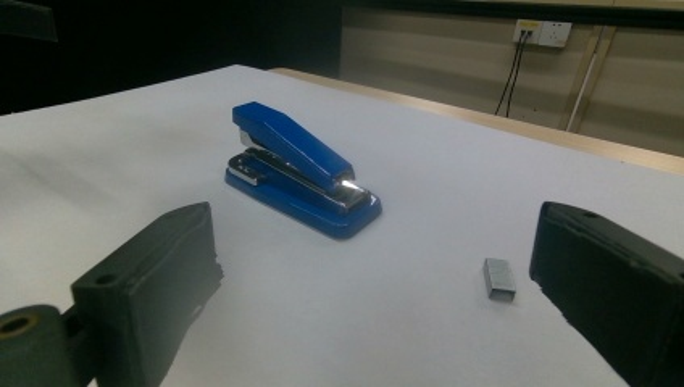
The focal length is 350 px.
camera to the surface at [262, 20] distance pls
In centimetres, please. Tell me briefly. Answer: Roughly 105.7 cm from the viewpoint.
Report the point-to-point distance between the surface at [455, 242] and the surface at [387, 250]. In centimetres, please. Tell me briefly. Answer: Around 4.6 cm.
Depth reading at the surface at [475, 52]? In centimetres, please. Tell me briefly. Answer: Roughly 136.3 cm.
